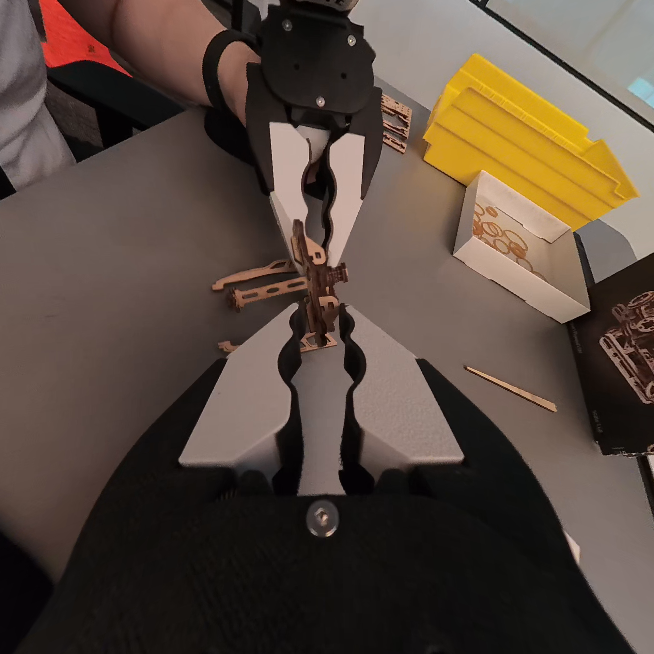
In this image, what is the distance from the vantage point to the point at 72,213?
0.195 m

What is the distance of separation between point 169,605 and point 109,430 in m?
0.141

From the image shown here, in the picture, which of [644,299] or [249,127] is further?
[644,299]

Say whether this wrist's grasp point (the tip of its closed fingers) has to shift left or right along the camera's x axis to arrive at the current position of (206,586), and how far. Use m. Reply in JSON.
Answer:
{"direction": "left", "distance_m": 0.017}

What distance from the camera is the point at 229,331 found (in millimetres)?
195

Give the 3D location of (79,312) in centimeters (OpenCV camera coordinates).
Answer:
(-15.1, -0.9, 16.7)

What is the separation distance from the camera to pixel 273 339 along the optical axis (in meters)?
0.104

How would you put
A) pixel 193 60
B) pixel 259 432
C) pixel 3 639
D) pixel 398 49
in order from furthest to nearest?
pixel 398 49 → pixel 193 60 → pixel 3 639 → pixel 259 432

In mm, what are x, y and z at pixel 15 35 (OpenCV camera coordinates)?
(-222, -208, 196)

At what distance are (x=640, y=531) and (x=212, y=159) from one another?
1.686ft

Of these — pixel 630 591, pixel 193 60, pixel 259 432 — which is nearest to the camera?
pixel 259 432

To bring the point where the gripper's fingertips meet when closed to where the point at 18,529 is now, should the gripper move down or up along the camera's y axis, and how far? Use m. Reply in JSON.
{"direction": "down", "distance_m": 0.101}

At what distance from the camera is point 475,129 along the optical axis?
0.377 meters

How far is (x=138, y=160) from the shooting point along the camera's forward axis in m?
0.238

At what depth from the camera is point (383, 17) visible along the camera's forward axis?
6.384ft

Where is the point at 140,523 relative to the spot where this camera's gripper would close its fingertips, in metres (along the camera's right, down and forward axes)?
(-0.034, 0.051, -0.100)

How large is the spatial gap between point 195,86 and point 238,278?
0.215 metres

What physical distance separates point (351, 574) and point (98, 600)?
38 millimetres

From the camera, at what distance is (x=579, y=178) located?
14.96 inches

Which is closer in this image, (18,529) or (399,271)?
(18,529)

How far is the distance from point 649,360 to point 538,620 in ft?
1.129

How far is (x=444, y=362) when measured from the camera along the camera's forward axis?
250 mm

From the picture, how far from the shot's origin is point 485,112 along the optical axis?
0.360 m

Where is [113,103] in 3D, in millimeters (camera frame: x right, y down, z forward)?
(-317, -332, 407)

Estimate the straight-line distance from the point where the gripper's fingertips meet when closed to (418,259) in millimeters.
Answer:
199

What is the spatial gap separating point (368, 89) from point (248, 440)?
220 millimetres

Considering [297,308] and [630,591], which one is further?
[630,591]
